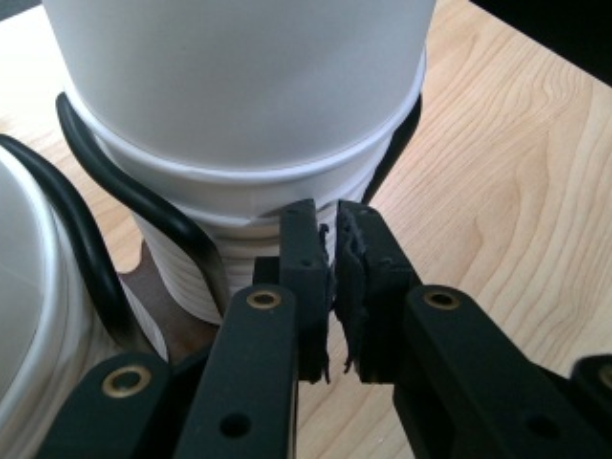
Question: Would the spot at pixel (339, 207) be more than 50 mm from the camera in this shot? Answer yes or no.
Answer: Yes

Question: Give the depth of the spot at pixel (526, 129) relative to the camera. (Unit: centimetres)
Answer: 32 cm

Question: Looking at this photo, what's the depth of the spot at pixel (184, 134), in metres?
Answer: 0.07 m

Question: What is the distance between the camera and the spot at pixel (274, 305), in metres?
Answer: 0.07 m

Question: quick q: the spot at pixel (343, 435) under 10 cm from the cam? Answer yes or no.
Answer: No

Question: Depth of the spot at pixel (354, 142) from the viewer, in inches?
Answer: 4 in

